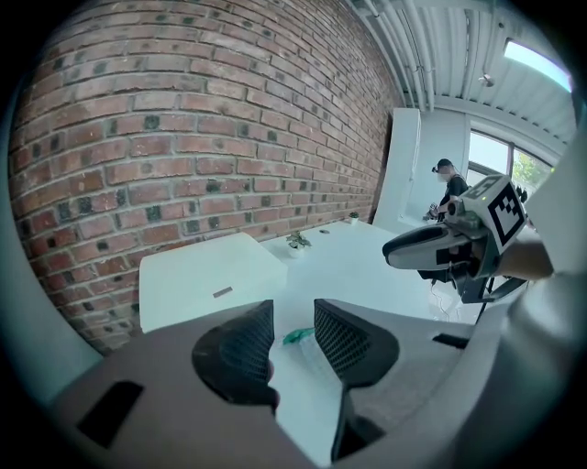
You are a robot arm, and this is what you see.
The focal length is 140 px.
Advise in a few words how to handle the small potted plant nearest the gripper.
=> Hold the pot, keep it upright.
Work out how far the spot at pixel column 327, row 175 is from the camera's viewpoint. Give it in centimetres.
=> Its depth is about 70.8 cm.
i need the depth for the spot at pixel column 320, row 111
Give it in centimetres.
=> Roughly 50.7 cm from the viewpoint.
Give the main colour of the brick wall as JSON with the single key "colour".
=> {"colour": "reddish-brown"}
Estimate the camera's range to the spot at pixel column 179, row 244. Give it in centimetres.
=> 35.3 cm or so.
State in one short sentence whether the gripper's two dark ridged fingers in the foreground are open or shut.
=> The two fingers are open, with a gap between them.
Measured from the camera, is the spot located at column 298, row 337 farther than the spot at pixel column 201, row 212?
=> No.
